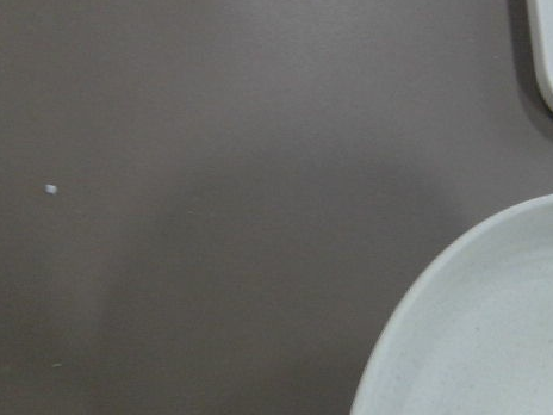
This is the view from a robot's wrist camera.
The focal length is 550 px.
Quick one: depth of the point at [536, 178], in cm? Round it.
Roughly 29 centimetres.
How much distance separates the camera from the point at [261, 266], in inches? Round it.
The camera is 9 inches from the point at [261, 266].
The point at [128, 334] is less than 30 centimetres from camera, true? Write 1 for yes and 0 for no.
1
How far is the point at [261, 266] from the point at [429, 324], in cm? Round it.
About 8 centimetres, straight-line.
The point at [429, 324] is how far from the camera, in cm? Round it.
It's roughly 17 centimetres from the lens.
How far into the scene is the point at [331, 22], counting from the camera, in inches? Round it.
11 inches, roughly.
